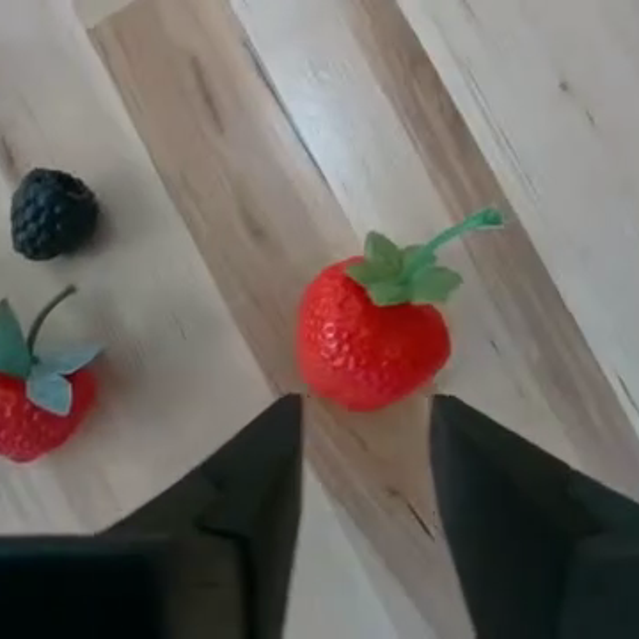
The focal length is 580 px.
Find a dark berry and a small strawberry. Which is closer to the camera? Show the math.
Dark berry: pixel (55, 210), depth: about 15.7 cm
Small strawberry: pixel (375, 343), depth: about 13.5 cm
Depths: 13.5 < 15.7
Answer: small strawberry
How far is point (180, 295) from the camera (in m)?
0.17
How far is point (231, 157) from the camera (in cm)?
17.5
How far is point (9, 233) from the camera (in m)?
0.18
